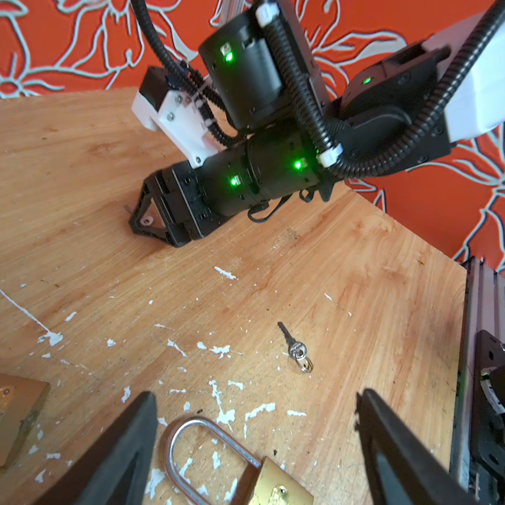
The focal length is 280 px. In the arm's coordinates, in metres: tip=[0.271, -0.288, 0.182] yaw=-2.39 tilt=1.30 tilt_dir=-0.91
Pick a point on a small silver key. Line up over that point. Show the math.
Small silver key: pixel (295, 349)
Spot straight below the gripper: (183, 492)
Gap right in the image ≈ 0.101 m
Gap up in the image ≈ 0.115 m
Image right, in the arm's axes = (cos(yaw), sin(yaw)) = (cos(-2.39), sin(-2.39)) = (-0.731, -0.683)
Image up, in the arm's axes = (-sin(yaw), cos(yaw)) = (0.683, -0.731)
Move = gap right × image right + gap up × image up = 0.101 × (-0.731, -0.683) + 0.115 × (0.683, -0.731) = (0.005, -0.153) m
New position = tip + move = (0.271, -0.288) + (0.005, -0.153) = (0.276, -0.441) m
Distance to move = √(0.005² + (-0.153)²) = 0.153 m
Lined up before moving (within 0.02 m)? 0.153 ≥ 0.02, so no
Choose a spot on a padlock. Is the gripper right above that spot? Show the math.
Padlock: pixel (237, 463)
Spot straight below the gripper: (183, 492)
Gap right in the image ≈ 0.041 m
Gap up in the image ≈ 0.018 m
Image right, in the arm's axes = (cos(yaw), sin(yaw)) = (cos(-2.39), sin(-2.39)) = (-0.731, -0.683)
Image up, in the arm's axes = (-sin(yaw), cos(yaw)) = (0.683, -0.731)
Move = gap right × image right + gap up × image up = 0.041 × (-0.731, -0.683) + 0.018 × (0.683, -0.731) = (-0.018, -0.041) m
New position = tip + move = (0.271, -0.288) + (-0.018, -0.041) = (0.253, -0.329) m
Distance to move = √((-0.018)² + (-0.041)²) = 0.045 m
Lined up (within 0.02 m)? 0.045 ≥ 0.02, so no
